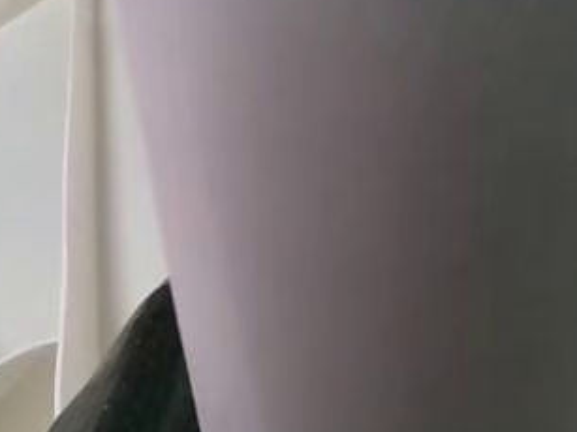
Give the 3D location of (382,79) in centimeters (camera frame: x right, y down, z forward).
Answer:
(0.6, -0.8, 4.5)

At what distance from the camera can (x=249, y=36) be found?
4.8cm

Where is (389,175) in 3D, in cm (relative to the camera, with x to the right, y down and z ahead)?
(0.6, -0.3, 4.8)

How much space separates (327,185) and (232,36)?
11mm

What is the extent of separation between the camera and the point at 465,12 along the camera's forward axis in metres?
0.043

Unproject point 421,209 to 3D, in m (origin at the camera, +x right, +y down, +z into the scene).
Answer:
(0.009, 0.000, 0.049)

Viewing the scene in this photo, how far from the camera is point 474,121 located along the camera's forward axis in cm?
4.5

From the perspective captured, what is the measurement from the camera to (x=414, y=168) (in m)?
0.048

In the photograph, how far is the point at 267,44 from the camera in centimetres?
4.7

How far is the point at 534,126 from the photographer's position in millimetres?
45

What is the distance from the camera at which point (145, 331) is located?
0.231 feet

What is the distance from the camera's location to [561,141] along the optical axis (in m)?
0.046

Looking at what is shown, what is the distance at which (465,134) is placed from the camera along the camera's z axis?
0.046 metres
